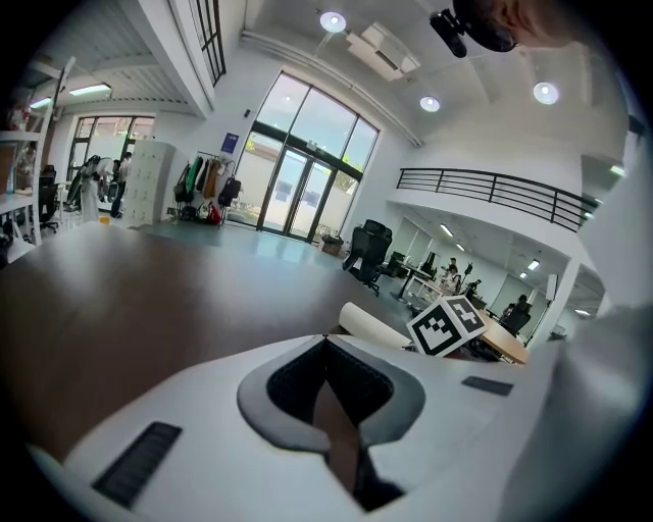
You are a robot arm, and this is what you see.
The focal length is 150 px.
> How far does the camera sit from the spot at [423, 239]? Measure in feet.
Around 19.9 feet.
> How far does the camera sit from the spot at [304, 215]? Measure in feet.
Around 14.5 feet.
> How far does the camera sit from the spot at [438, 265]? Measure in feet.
Around 19.0 feet.
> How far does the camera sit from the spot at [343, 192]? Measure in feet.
Around 15.0 feet.
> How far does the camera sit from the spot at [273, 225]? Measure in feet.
Around 13.7 feet.
